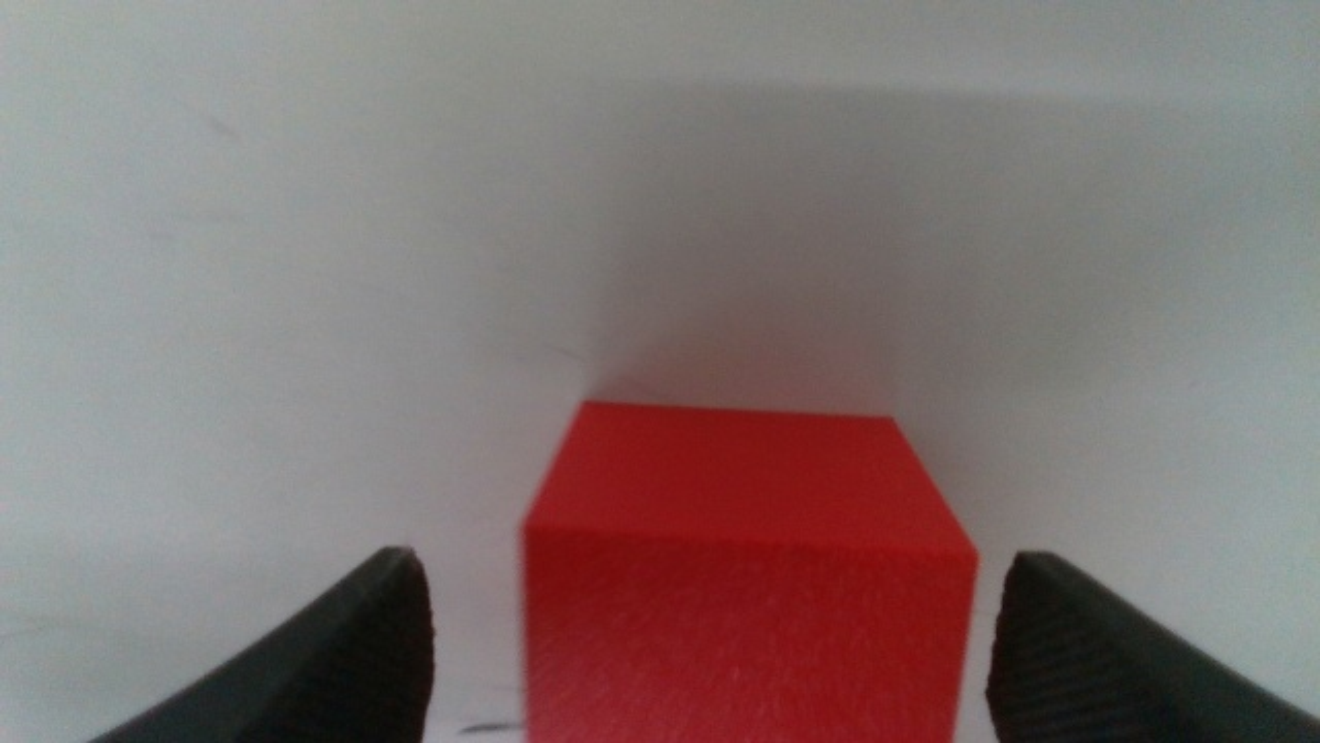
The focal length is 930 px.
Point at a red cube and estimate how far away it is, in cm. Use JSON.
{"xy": [749, 554], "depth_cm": 10.1}
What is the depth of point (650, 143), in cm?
14.0
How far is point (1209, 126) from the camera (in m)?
0.133
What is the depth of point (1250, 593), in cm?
14.8
